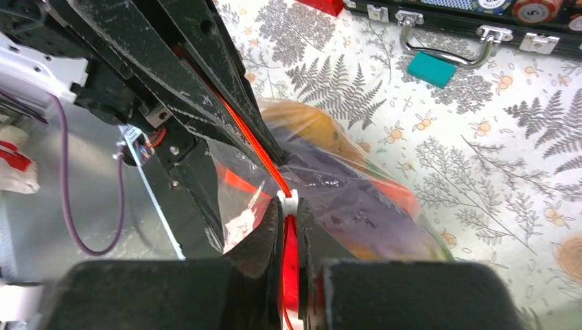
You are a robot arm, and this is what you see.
Find the distance between point [152, 242] and the camera.
Answer:
462 mm
Estimate the distance between the camera and point [250, 174].
Answer:
195 mm
Any idea how far point [200, 86] is from point [253, 126]?
Answer:
34 mm
How far is point [473, 188] from where the picture was taken?
Answer:
319 mm
Report the point-to-point distance between point [568, 170] and point [152, 242].
Answer:
534 mm
Estimate the distance between the camera and point [200, 86].
Answer:
154 mm
Which lies at a shorter distance from the camera: point [109, 148] or point [568, 170]?
Answer:
point [568, 170]
Estimate how far from the lens point [253, 126] is.
Answer:
164 mm
